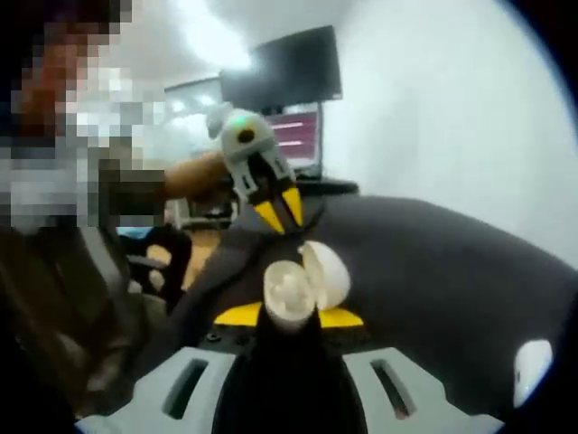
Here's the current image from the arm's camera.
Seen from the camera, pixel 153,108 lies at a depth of 1.925m.
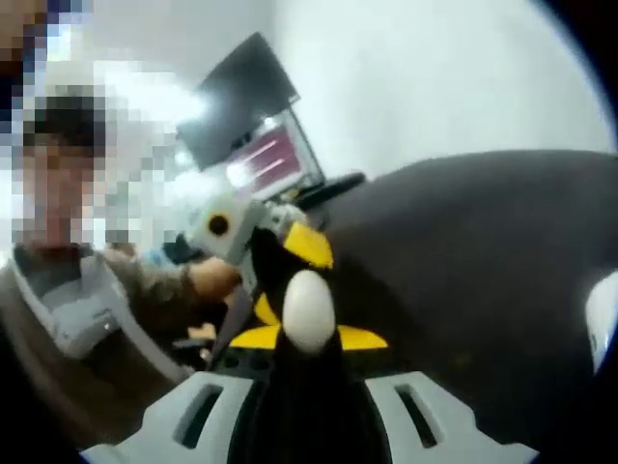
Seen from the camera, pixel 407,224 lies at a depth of 0.232m.
